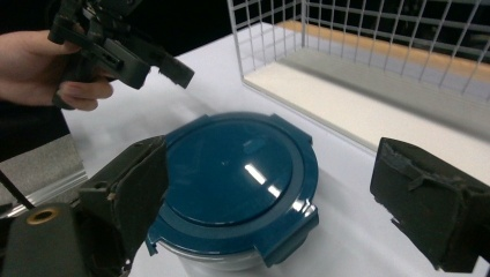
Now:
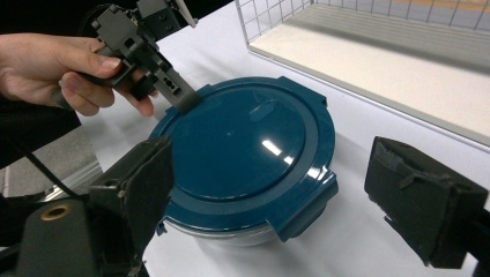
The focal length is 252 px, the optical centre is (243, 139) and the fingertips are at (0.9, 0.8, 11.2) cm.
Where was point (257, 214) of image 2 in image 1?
[244, 240]
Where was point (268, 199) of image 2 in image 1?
[255, 227]
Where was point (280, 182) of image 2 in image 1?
[267, 212]
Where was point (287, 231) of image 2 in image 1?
[272, 257]
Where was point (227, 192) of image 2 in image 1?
[218, 217]
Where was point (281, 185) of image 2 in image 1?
[268, 214]
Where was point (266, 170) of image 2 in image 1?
[255, 199]
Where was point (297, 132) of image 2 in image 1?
[285, 166]
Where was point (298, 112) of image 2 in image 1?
[287, 148]
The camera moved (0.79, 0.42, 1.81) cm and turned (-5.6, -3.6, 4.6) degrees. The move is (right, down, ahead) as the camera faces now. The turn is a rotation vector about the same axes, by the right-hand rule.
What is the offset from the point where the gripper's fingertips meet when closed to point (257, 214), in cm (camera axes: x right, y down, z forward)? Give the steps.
Match in image 1: (244, 240)
Lens distortion: small, but the shift is too small to rely on once the turn is undone
Depth by eye ≈ 14.1 cm
Right of the camera = (x − centre x) × depth ÷ focal length = (257 − 243) × 14.1 ÷ 252 = 0.8 cm
Down from the camera = (y − centre y) × depth ÷ focal length = (214 − 139) × 14.1 ÷ 252 = 4.2 cm
Offset = (right, down, depth) − fingertips = (0.8, 4.2, 14.1) − (0.9, 0.8, 11.2) = (-0.1, 3.4, 2.9) cm
Between the fingers? no
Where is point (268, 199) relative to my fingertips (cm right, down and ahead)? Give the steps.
Match in image 1: (255, 227)
Lens distortion: small
With the camera's turn undone = (255, 227) rotated by (5.6, 3.6, -4.6) degrees = (276, 199)
Shift in x = 276 − 268 = 8 px, too small to triangulate
Depth by eye ≈ 14.6 cm
Right of the camera = (x − centre x) × depth ÷ focal length = (268 − 243) × 14.6 ÷ 252 = 1.4 cm
Down from the camera = (y − centre y) × depth ÷ focal length = (199 − 139) × 14.6 ÷ 252 = 3.5 cm
Offset = (right, down, depth) − fingertips = (1.4, 3.5, 14.6) − (0.9, 0.8, 11.2) = (0.5, 2.7, 3.4) cm
Between the fingers? no
